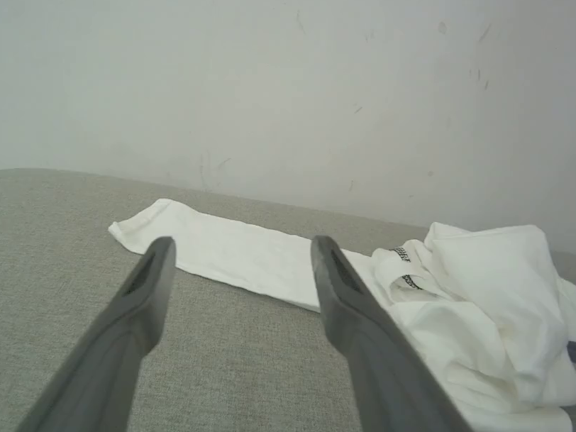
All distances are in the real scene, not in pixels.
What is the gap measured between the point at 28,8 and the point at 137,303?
599 millimetres

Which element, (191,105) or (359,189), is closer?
(191,105)

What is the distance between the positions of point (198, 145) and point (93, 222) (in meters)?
0.27

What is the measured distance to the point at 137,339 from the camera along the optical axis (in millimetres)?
75

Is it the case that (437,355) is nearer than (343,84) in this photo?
Yes

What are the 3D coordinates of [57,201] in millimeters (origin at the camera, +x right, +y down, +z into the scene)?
(-254, -15, 362)

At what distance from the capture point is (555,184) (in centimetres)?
62.7

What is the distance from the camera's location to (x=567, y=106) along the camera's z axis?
0.56 metres

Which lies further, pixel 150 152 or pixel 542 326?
pixel 150 152

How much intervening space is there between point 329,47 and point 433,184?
293 millimetres

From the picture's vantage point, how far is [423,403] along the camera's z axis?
0.06 meters

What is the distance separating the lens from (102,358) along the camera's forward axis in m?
0.06

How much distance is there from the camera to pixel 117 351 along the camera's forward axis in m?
0.07

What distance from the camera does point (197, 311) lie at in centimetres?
25.8

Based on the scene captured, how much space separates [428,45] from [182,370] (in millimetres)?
520

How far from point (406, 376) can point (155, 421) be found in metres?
0.18

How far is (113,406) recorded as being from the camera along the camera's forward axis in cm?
6.1

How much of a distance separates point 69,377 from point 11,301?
0.777 feet

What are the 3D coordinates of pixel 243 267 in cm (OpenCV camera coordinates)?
(-4.0, 4.6, 31.3)

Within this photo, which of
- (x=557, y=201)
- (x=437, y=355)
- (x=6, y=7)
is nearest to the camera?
(x=437, y=355)

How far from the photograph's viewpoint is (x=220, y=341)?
24.1 centimetres

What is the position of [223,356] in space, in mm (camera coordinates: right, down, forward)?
(-43, 92, 231)

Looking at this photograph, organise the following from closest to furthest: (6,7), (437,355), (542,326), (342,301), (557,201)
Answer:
1. (342,301)
2. (542,326)
3. (437,355)
4. (6,7)
5. (557,201)
